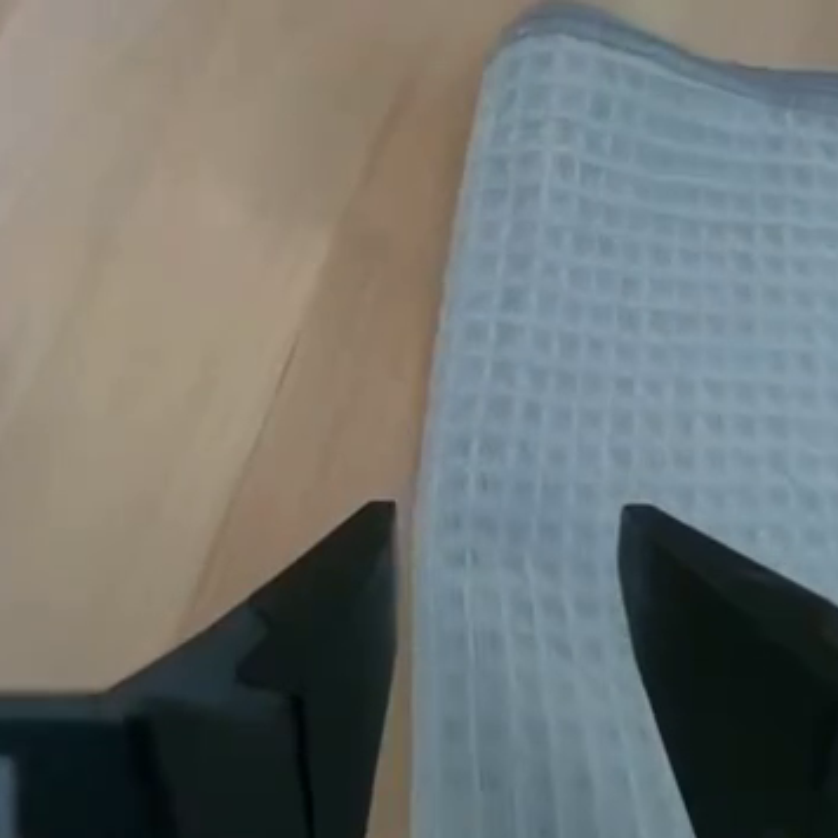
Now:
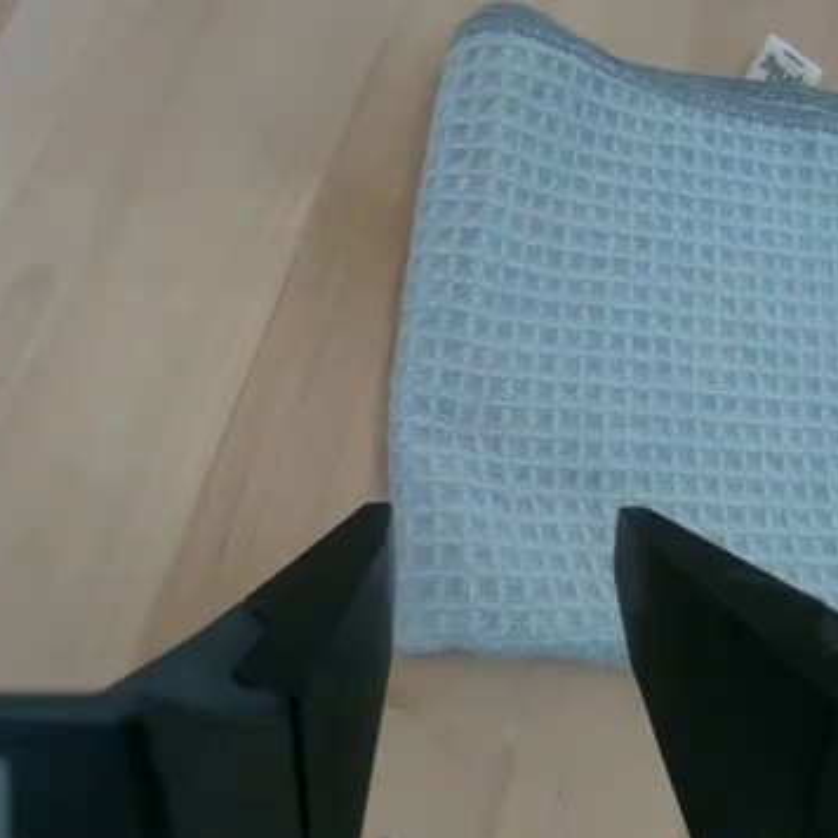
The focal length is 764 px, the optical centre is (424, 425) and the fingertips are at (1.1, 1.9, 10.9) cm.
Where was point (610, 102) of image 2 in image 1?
[696, 114]
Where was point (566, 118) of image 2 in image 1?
[637, 140]
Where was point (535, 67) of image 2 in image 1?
[596, 77]
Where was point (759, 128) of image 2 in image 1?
out of view
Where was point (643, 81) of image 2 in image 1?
[739, 85]
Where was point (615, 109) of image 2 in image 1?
[702, 123]
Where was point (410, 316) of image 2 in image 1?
[444, 373]
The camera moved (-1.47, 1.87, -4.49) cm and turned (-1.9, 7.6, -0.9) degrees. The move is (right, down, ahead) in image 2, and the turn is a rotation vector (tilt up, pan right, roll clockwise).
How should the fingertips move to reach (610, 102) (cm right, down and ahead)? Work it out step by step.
Same point in image 1: (696, 114)
Lens distortion: small
Without the rotation = (696, 114) rotated by (1.9, -7.6, 0.9) degrees = (594, 100)
Parallax in x = 594 - 610 = -16 px
Pixels from centre = 594 - 424 = 170 px
Depth = (focal length * move right - pixels from centre * move ahead) / parallax = (764 * (-1.47) - 170 * (-4.49)) / (-16) = (-1123.08 - (-763.3)) / (-16) = -359.78 / (-16) = 22.5 cm
Right of the camera = (x - centre x) * depth / focal length = (610 - 424) * 22.5 / 764 = 5.5 cm
Down from the camera = (y - centre y) * depth / focal length = (102 - 425) * 22.5 / 764 = -9.5 cm
Offset = (right, down, depth) - fingertips = (5.5, -9.5, 22.5) - (1.1, 1.9, 10.9) = (4.4, -11.4, 11.6) cm
Between the fingers? no
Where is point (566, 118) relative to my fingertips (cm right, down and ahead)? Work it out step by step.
Same point in image 1: (637, 140)
Lens distortion: small
Without the rotation = (637, 140) rotated by (1.9, -7.6, 0.9) degrees = (538, 122)
Parallax in x = 538 - 566 = -28 px
Pixels from centre = 538 - 424 = 114 px
Depth = (focal length * move right - pixels from centre * move ahead) / parallax = (764 * (-1.47) - 114 * (-4.49)) / (-28) = (-1123.08 - (-511.86)) / (-28) = -611.22 / (-28) = 21.8 cm
Right of the camera = (x - centre x) * depth / focal length = (566 - 424) * 21.8 / 764 = 4.1 cm
Down from the camera = (y - centre y) * depth / focal length = (118 - 425) * 21.8 / 764 = -8.8 cm
Offset = (right, down, depth) - fingertips = (4.1, -8.8, 21.8) - (1.1, 1.9, 10.9) = (3.0, -10.7, 10.9) cm
Between the fingers? no
